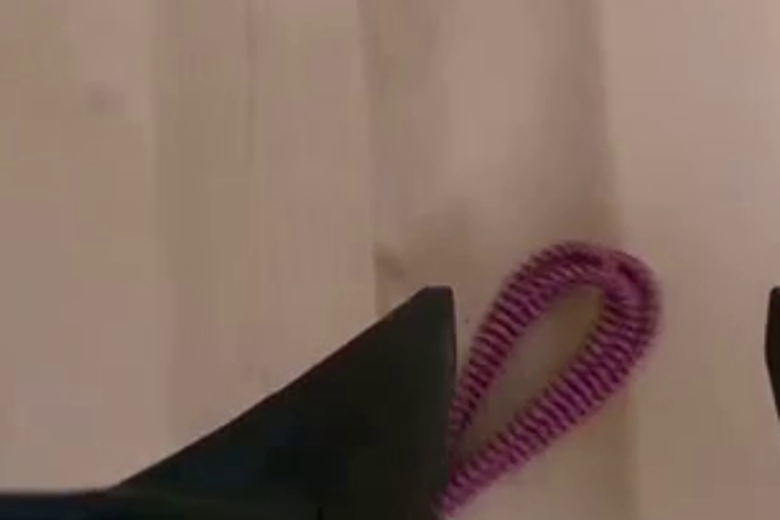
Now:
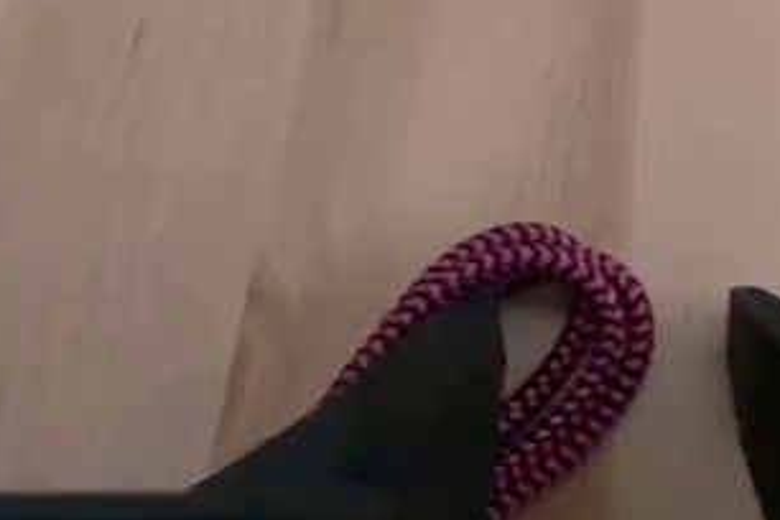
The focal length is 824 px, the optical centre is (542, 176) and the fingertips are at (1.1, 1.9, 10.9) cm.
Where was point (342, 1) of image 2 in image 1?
[380, 38]
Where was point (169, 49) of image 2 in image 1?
[278, 107]
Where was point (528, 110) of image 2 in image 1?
[530, 104]
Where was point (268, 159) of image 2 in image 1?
[365, 173]
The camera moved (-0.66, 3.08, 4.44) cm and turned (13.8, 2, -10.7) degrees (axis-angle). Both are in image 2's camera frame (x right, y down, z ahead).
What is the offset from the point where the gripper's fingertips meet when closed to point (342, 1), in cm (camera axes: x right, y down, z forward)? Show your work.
Same point in image 1: (380, 38)
Lens distortion: small
Without the rotation = (380, 38) rotated by (-13.8, -2, 10.7) degrees = (363, 206)
Shift in y = 206 - 1 = 205 px
Pixels from centre = 206 - 176 = 30 px
Depth = (focal length * move down - pixels from centre * move ahead) / shift = (824 * 3.08 - 30 * 4.44) / 205 = (2537.92 - 133.2) / 205 = 2404.72 / 205 = 11.7 cm
Right of the camera = (x - centre x) * depth / focal length = (342 - 542) * 11.7 / 824 = -2.8 cm
Down from the camera = (y - centre y) * depth / focal length = (1 - 176) * 11.7 / 824 = -2.5 cm
From the fingertips = (right, down, depth) - fingertips = (-2.8, -2.5, 11.7) - (1.1, 1.9, 10.9) = (-3.9, -4.4, 0.8) cm
Is that point where the fingertips would close? no
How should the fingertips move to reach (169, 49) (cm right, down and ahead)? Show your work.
Same point in image 1: (278, 107)
Lens distortion: small
Without the rotation = (278, 107) rotated by (-13.8, -2, 10.7) degrees = (245, 254)
Shift in y = 254 - 49 = 205 px
Pixels from centre = 254 - 176 = 78 px
Depth = (focal length * move down - pixels from centre * move ahead) / shift = (824 * 3.08 - 78 * 4.44) / 205 = (2537.92 - 346.32) / 205 = 2191.6 / 205 = 10.7 cm
Right of the camera = (x - centre x) * depth / focal length = (169 - 542) * 10.7 / 824 = -4.8 cm
Down from the camera = (y - centre y) * depth / focal length = (49 - 176) * 10.7 / 824 = -1.6 cm
From the fingertips = (right, down, depth) - fingertips = (-4.8, -1.6, 10.7) - (1.1, 1.9, 10.9) = (-5.9, -3.5, -0.2) cm
Is that point where the fingertips would close? no
